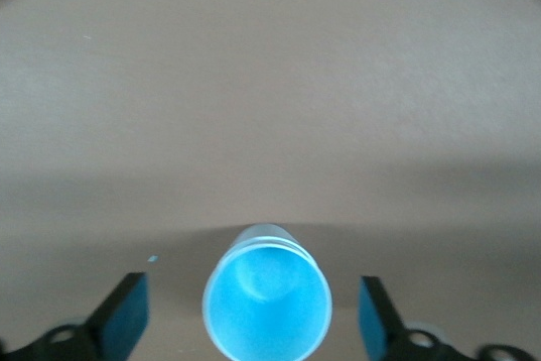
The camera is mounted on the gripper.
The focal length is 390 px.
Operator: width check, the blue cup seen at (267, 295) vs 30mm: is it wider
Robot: yes
